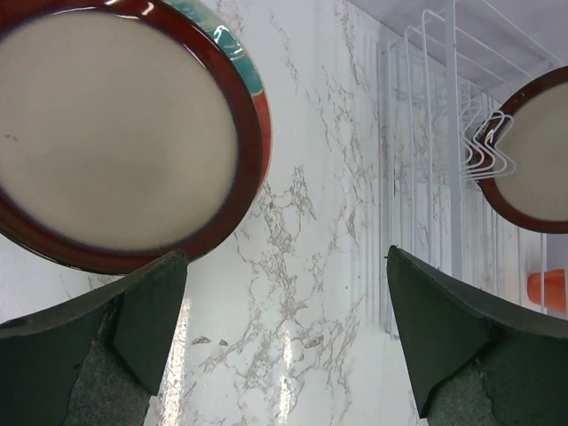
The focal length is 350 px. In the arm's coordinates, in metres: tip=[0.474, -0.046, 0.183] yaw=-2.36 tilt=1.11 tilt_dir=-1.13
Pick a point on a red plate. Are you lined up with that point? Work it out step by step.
Red plate: at (20, 226)
Spot straight below the gripper: (173, 257)
Offset right in the picture ≈ -0.100 m
Offset up in the picture ≈ 0.018 m
Picture right, in the arm's axes = (cos(yaw), sin(yaw)) = (cos(-2.36), sin(-2.36)) = (-0.710, -0.704)
Picture up, in the arm's axes = (-sin(yaw), cos(yaw)) = (0.704, -0.710)
Move = offset right × picture right + offset up × picture up = -0.100 × (-0.710, -0.704) + 0.018 × (0.704, -0.710) = (0.084, 0.058) m
Target = tip + move = (0.474, -0.046) + (0.084, 0.058) = (0.558, 0.012) m
Distance to move = √(0.084² + 0.058²) = 0.102 m
Lined up (within 0.02 m)? 0.102 ≥ 0.02, so no
